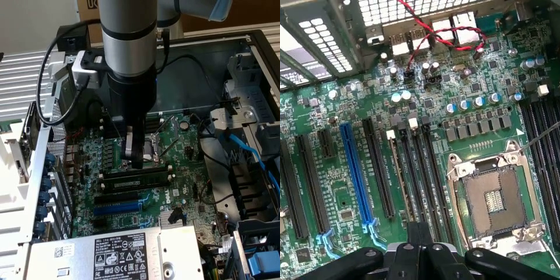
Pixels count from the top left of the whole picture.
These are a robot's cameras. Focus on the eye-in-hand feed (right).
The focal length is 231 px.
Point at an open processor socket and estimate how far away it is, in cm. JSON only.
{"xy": [495, 201], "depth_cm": 21.2}
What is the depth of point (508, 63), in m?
0.21
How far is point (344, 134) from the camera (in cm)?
20.1
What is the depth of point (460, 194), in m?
0.21
